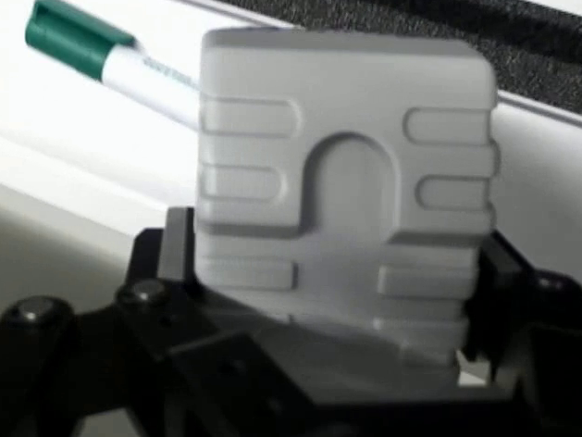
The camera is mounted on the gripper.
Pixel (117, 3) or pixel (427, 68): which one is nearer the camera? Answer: Pixel (427, 68) is nearer the lens.
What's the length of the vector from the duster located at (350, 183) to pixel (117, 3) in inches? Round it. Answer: Around 4 inches.
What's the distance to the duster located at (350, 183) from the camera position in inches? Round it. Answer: About 5 inches.
